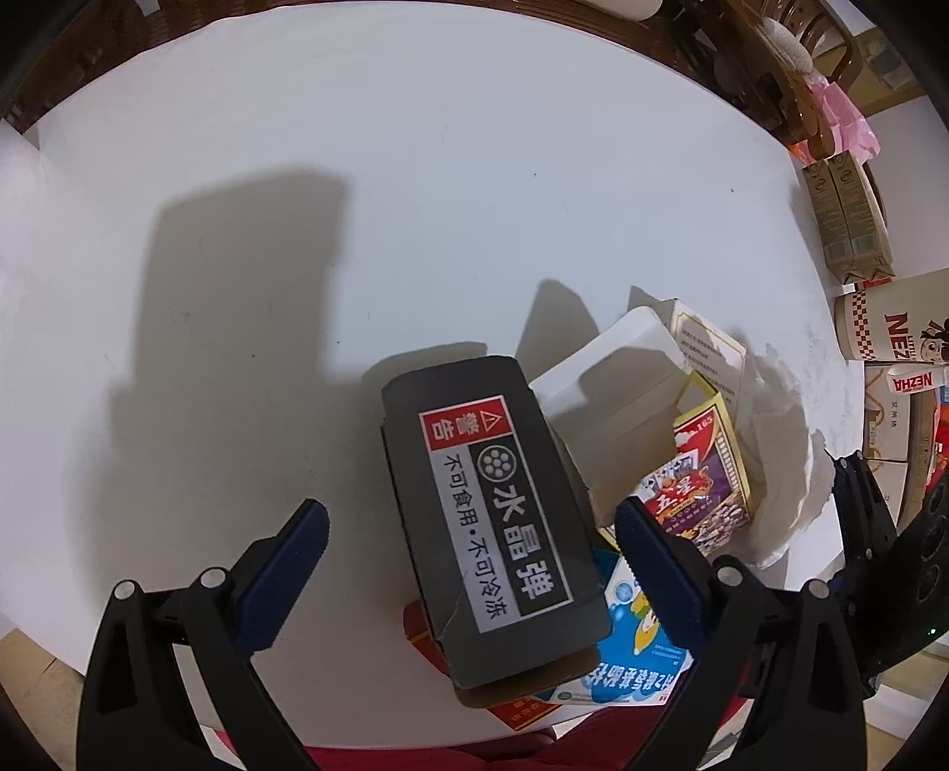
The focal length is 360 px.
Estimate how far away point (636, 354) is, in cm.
12.0
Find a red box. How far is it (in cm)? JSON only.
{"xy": [516, 709], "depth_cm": 11.8}
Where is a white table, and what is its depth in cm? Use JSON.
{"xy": [416, 178], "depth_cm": 13.2}
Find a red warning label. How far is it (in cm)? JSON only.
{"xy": [496, 516], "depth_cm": 10.0}
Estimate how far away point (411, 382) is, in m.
0.119
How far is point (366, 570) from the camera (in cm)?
13.0
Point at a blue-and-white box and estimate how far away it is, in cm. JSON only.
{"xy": [629, 653], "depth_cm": 10.6}
